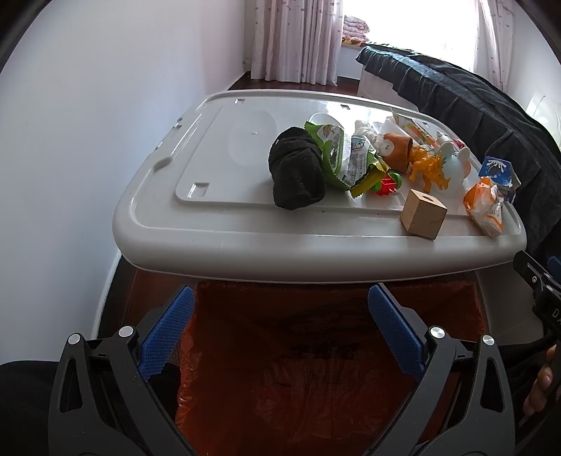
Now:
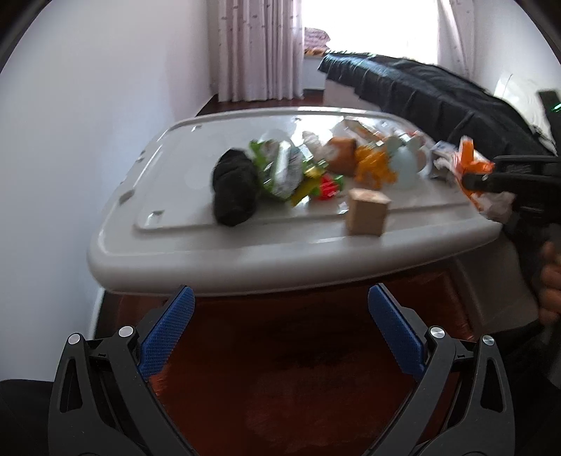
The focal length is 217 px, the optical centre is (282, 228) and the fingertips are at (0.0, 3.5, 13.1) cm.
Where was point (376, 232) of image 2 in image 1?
[431, 235]
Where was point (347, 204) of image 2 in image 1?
[401, 203]
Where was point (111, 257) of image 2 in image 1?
[144, 230]
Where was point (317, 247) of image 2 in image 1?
[376, 243]
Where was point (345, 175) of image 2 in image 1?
[400, 173]
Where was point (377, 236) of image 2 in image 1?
[430, 240]
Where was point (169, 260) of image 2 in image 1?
[215, 240]
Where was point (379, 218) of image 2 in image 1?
[438, 221]
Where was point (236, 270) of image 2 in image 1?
[293, 258]
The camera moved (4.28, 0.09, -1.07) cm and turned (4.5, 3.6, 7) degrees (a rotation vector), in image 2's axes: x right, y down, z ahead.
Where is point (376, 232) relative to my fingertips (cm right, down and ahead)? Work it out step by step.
Match in image 1: (431, 235)
Lens distortion: too large to triangulate
Estimated depth ≈ 19.4 cm
Right of the camera ≈ 9.1 cm
Down from the camera ≈ 0.3 cm
From the fingertips = (right, down, depth) - fingertips = (9.1, 0.3, 19.4) - (0.0, 3.5, 13.1) = (9.1, -3.2, 6.3) cm
Would closing now pinch that exact spot? no
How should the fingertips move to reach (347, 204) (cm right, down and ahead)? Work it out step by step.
Match in image 1: (401, 203)
Lens distortion: too large to triangulate
Estimated depth ≈ 24.0 cm
Right of the camera ≈ 7.5 cm
Down from the camera ≈ -2.8 cm
From the fingertips = (right, down, depth) - fingertips = (7.5, -2.8, 24.0) - (0.0, 3.5, 13.1) = (7.5, -6.3, 10.9) cm
Would closing now pinch that exact spot? no
